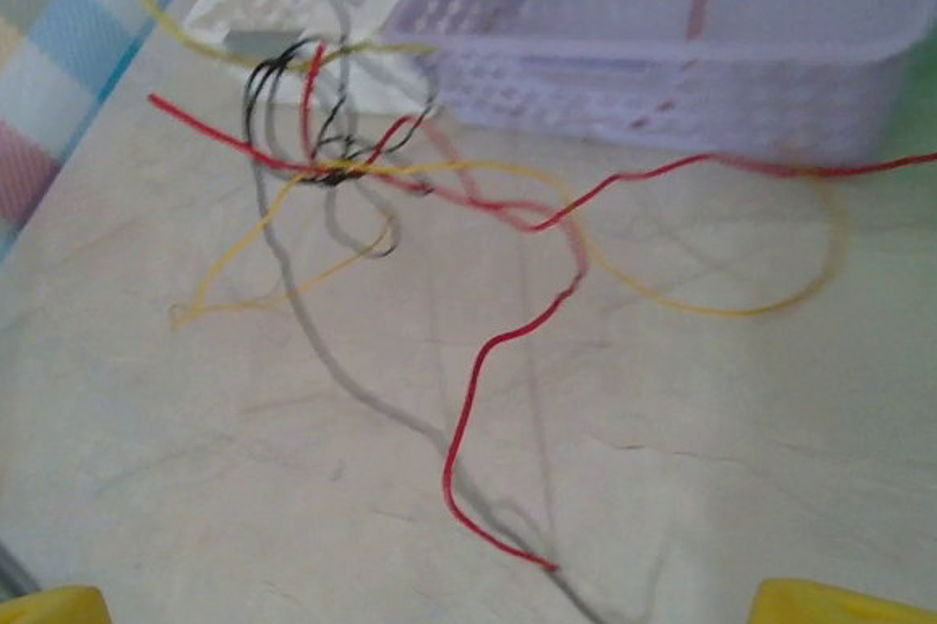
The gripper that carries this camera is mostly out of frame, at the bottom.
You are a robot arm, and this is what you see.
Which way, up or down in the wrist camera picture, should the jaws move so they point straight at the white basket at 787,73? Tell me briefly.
Camera frame says up.
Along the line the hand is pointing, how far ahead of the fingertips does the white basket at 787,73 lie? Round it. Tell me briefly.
Looks like 8 inches.
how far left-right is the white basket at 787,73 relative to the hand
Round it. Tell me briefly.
That's 6 inches right.
